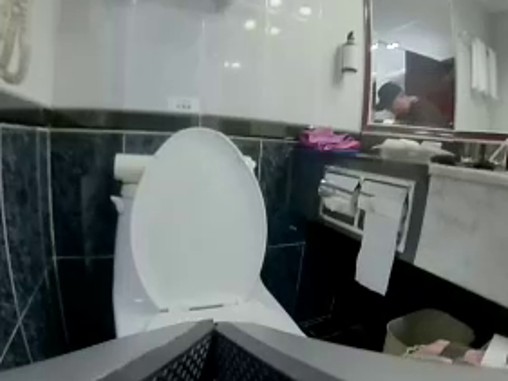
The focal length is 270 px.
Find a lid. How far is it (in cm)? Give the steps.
Position in the image: (201, 215)
Opposite edges: (131, 225), (264, 210)
Apparent span = sqrt((264 - 131)^2 + (225 - 210)^2) = 134 px
True span ≈ 34.8 cm
Depth = focal length * true span / apparent span = 270 * 34.8 / 134 = 70.1 cm
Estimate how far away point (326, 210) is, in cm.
82.0
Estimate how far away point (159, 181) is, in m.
0.65
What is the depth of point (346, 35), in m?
0.99
